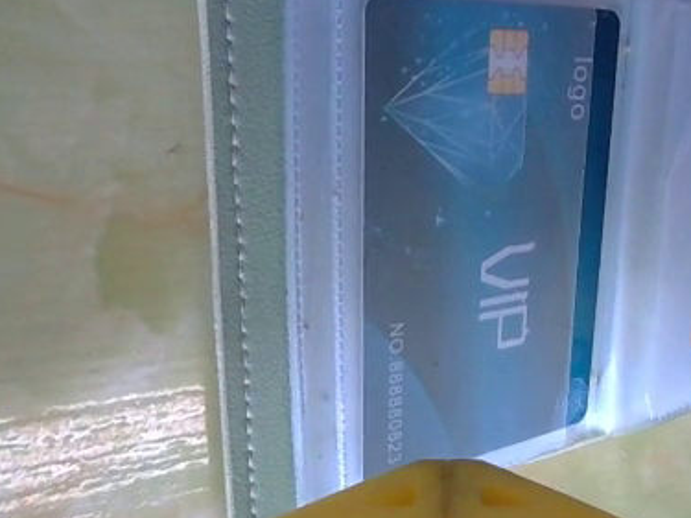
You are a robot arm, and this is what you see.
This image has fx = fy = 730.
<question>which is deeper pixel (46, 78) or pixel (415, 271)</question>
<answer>Looking at pixel (46, 78) and pixel (415, 271), the one further back is pixel (415, 271).</answer>
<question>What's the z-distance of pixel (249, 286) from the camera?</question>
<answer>In camera coordinates, pixel (249, 286) has a depth of 11.7 centimeters.</answer>
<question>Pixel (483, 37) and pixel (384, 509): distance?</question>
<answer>The Euclidean distance from pixel (483, 37) to pixel (384, 509) measures 7.8 centimeters.</answer>
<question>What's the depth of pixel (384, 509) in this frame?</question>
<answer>The distance from the camera to pixel (384, 509) is 7.9 centimeters.</answer>
